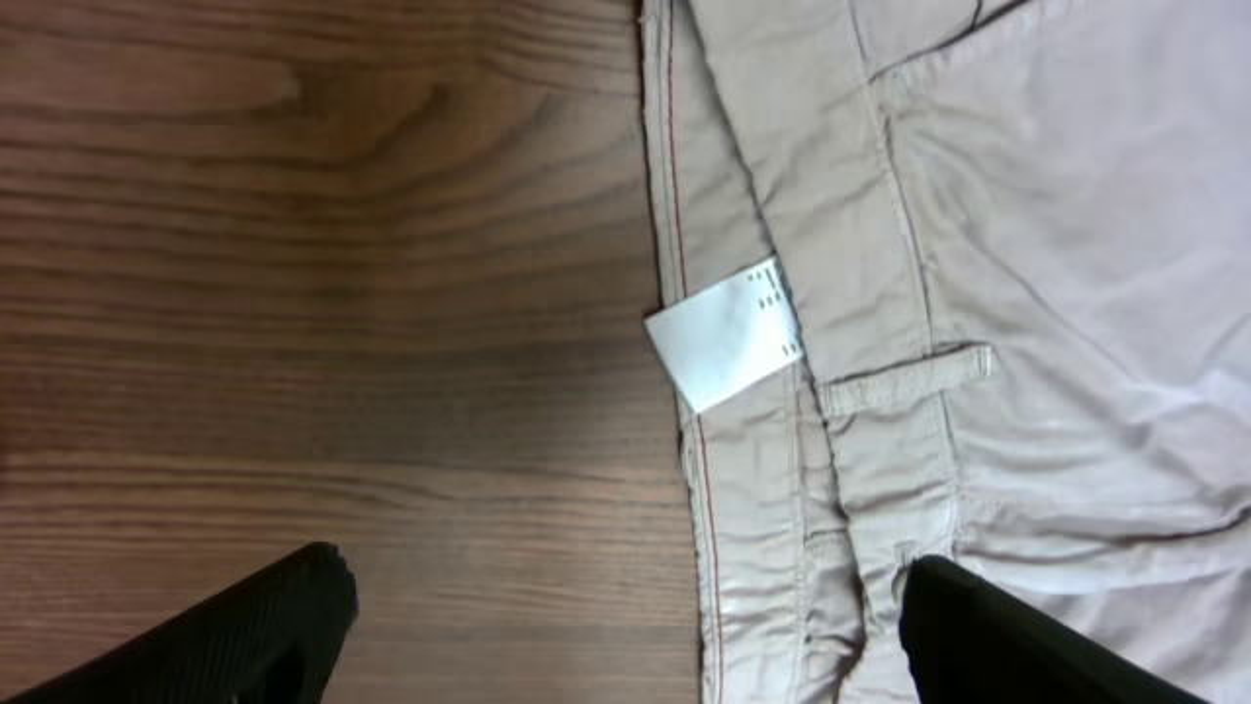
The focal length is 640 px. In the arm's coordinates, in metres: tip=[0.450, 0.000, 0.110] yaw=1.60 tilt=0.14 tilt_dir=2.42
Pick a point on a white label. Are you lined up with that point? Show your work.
White label: at (728, 333)
Going straight down, the gripper lands at: (591, 334)
Gap right in the image ≈ 0.044 m
Gap up in the image ≈ -0.001 m
Image right, in the arm's axes = (cos(yaw), sin(yaw)) = (cos(1.60), sin(1.60)) = (-0.029, 1.000)
Image up, in the arm's axes = (-sin(yaw), cos(yaw)) = (-1.000, -0.029)
Move = gap right × image right + gap up × image up = 0.044 × (-0.029, 1.000) + (-0.001) × (-1.000, -0.029) = (0.000, 0.044) m
Goal = tip + move = (0.450, 0.000) + (0.000, 0.044) = (0.450, 0.044) m
Distance to move = √(0.000² + 0.044²) = 0.044 m
Lined up (within 0.02 m)? 0.044 ≥ 0.02, so no
